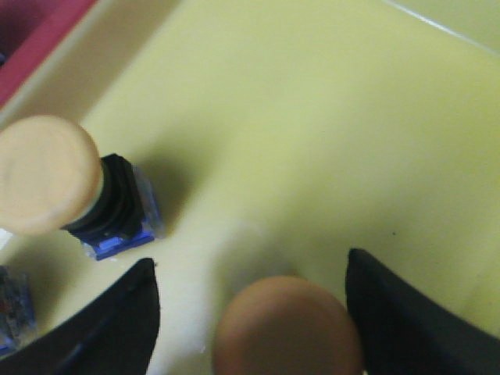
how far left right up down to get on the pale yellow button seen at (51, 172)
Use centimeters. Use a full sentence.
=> The planar move that aligns the end effector with the pale yellow button seen at (51, 172) is 6.2 centimeters to the left and 3.2 centimeters up.
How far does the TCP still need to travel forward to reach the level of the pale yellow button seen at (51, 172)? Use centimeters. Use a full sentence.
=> Depth-wise, along the approach, the pale yellow button seen at (51, 172) lies in front of the fingers by 1.2 centimeters.
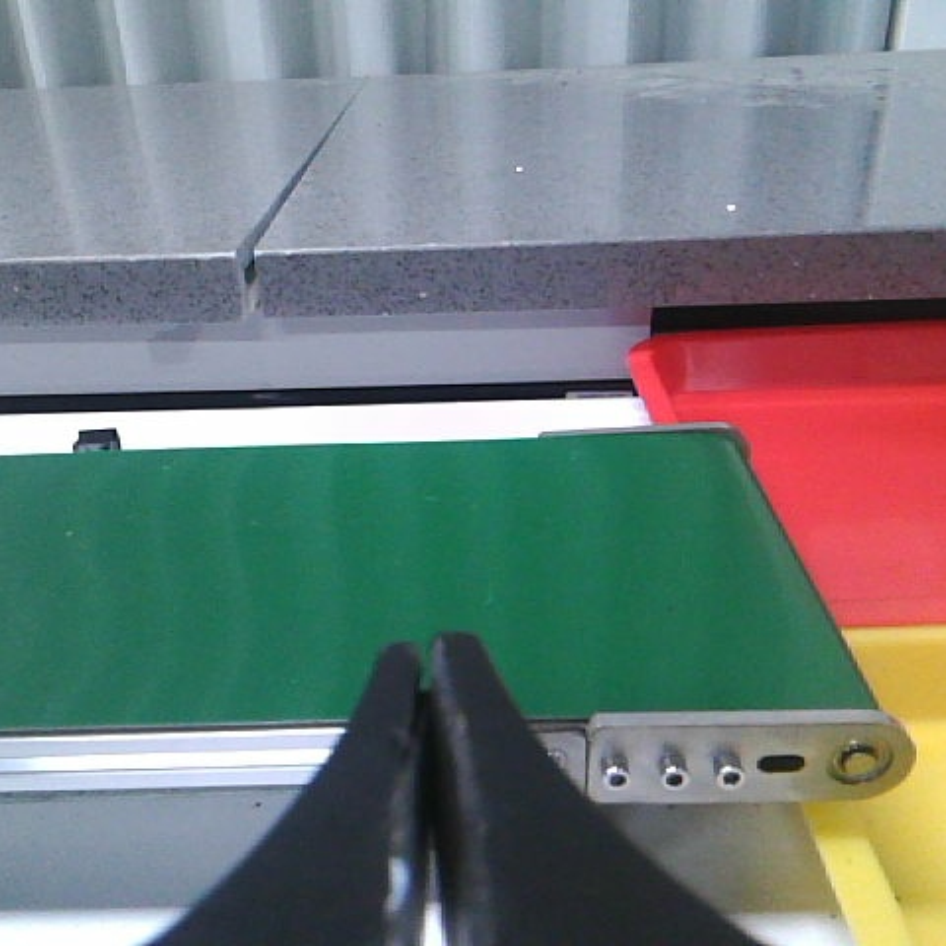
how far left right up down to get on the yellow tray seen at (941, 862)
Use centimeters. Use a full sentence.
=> The planar move that aligns the end effector with the yellow tray is 14.8 centimeters to the right and 14.2 centimeters down.
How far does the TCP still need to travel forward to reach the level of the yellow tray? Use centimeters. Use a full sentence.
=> Depth-wise, along the approach, the yellow tray lies in front of the fingers by 12.9 centimeters.
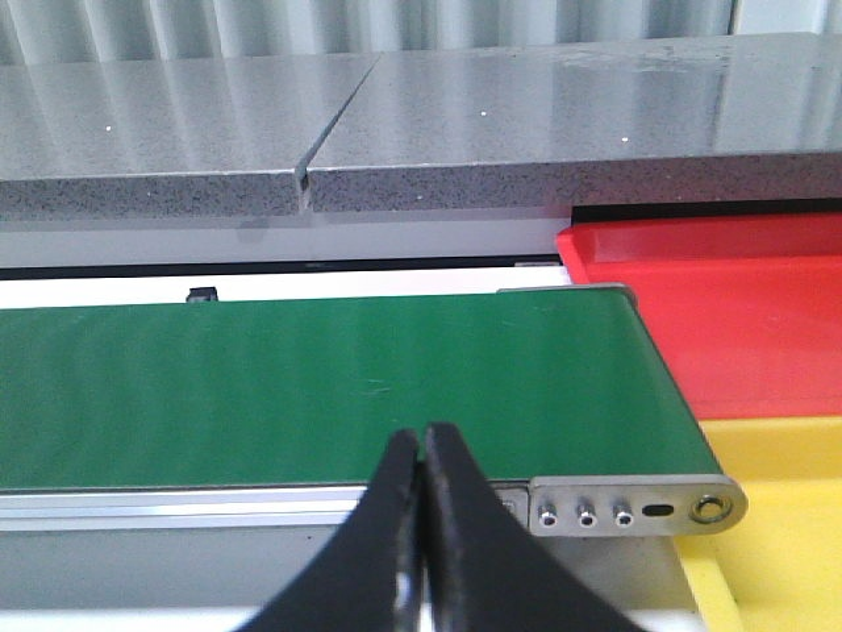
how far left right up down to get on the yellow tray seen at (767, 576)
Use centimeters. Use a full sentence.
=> The planar move that aligns the end effector with the yellow tray is 15.0 centimeters to the right and 14.3 centimeters down.
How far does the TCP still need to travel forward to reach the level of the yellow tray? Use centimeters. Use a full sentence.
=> Depth-wise, along the approach, the yellow tray lies in front of the fingers by 12.9 centimeters.
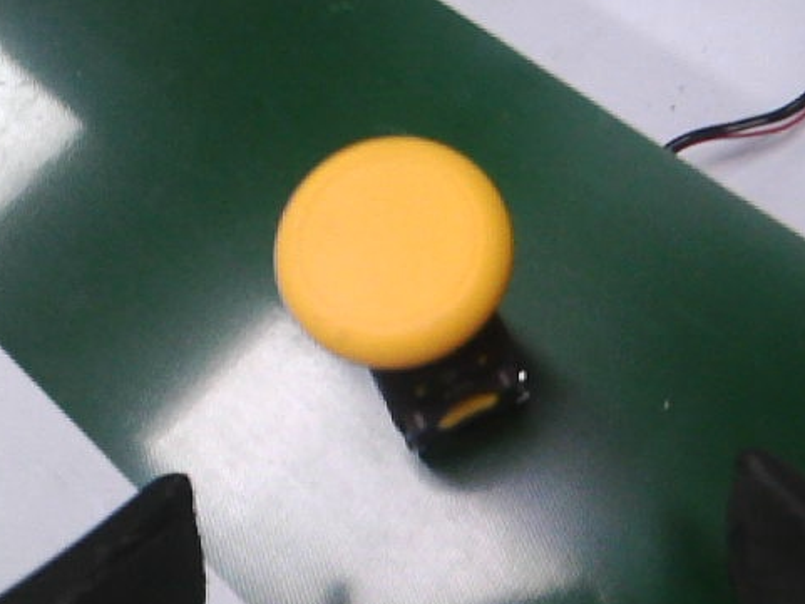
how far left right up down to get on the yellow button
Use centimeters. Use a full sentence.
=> The planar move that aligns the end effector with the yellow button is 1.0 centimeters to the left and 4.5 centimeters up.
